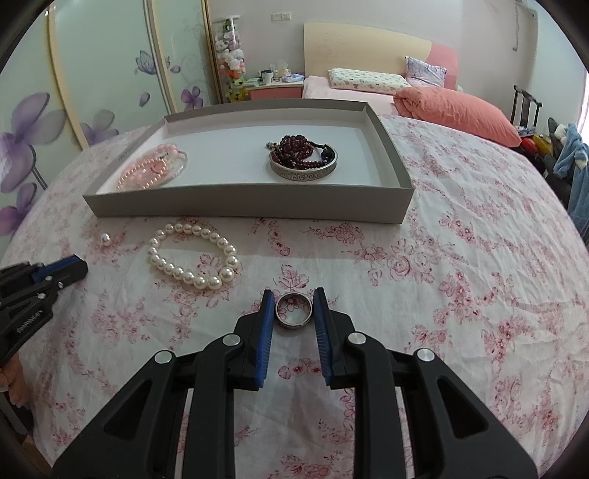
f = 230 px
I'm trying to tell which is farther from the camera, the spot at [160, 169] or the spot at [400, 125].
The spot at [400, 125] is the more distant one.
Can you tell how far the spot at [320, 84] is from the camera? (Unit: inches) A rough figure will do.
Close to 60 inches.
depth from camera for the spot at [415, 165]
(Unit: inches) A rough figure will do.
Approximately 9 inches.
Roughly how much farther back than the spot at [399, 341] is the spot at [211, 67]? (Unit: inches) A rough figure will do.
Approximately 61 inches.
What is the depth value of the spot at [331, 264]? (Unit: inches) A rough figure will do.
It's about 6 inches away.
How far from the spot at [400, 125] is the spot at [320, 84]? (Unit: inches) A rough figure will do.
64 inches
